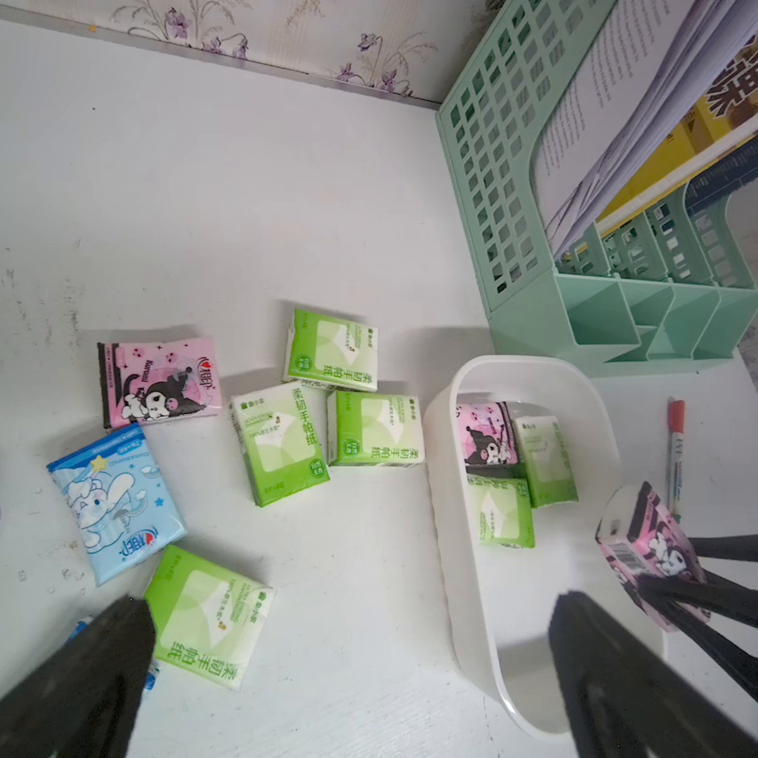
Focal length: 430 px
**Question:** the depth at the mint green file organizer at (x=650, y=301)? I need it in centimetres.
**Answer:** Around 44.5 cm.

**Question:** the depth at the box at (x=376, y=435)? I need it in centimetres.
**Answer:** Around 32.8 cm.

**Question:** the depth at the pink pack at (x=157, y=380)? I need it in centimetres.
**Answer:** Around 28.3 cm.

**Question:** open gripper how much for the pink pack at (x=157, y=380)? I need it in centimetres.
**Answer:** Around 4.9 cm.

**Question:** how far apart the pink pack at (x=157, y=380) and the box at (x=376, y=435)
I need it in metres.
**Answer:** Around 0.160 m.

